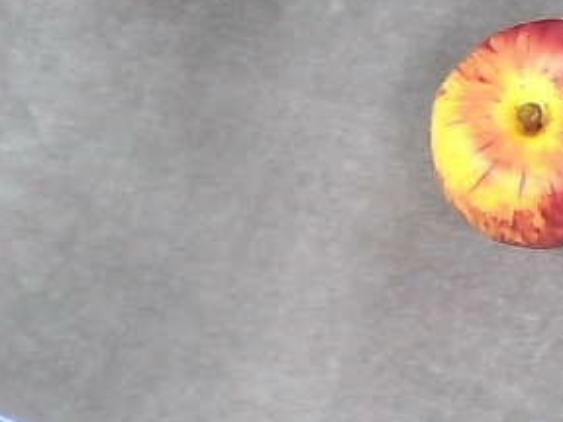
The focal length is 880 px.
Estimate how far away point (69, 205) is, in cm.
40.6
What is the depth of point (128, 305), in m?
0.38
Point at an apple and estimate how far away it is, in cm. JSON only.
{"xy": [540, 124], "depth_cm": 27.8}
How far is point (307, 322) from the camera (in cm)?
35.2
